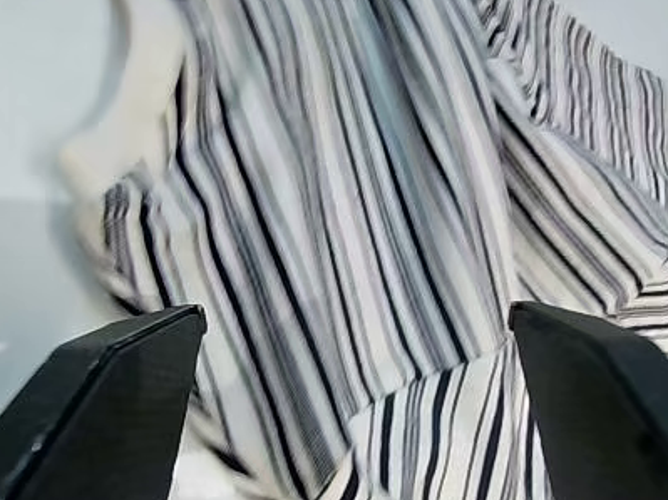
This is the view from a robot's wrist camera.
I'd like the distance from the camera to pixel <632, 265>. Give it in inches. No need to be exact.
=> 9 inches
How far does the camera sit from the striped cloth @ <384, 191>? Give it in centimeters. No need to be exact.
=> 18 centimeters
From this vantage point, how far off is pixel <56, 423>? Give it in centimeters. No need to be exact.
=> 6 centimeters
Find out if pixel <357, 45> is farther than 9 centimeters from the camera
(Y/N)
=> Y
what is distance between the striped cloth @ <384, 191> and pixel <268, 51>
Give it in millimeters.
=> 66 millimeters
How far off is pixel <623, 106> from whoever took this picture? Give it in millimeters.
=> 335 millimeters
